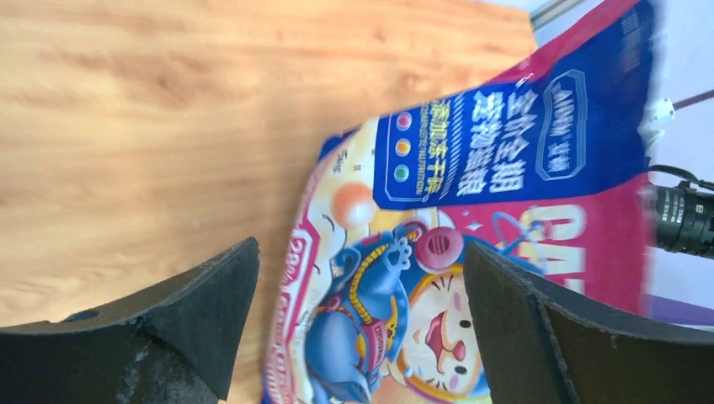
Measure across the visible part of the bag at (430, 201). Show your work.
Physical span: about 24.2 cm
Edges: (301, 200), (641, 203)
Span in pixels = sqrt((641 - 301)^2 + (203 - 200)^2) = 340 px
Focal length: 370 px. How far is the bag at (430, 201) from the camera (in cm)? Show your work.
Depth = focal length * physical span / span in pixels = 370 * 24.2 / 340 = 26.3 cm
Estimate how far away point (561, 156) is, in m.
0.216
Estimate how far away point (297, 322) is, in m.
0.276
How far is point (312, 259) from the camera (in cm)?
30.0
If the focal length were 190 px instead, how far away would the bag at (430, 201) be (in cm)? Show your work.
Depth = focal length * physical span / span in pixels = 190 * 24.2 / 340 = 13.5 cm
